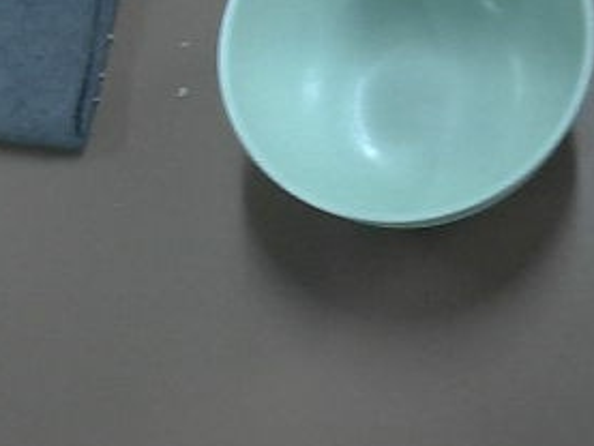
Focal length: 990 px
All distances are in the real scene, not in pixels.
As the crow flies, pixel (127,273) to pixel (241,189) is two inches.
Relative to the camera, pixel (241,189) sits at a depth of sixteen inches.
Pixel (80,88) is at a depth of seventeen inches.
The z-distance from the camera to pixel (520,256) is fifteen inches.
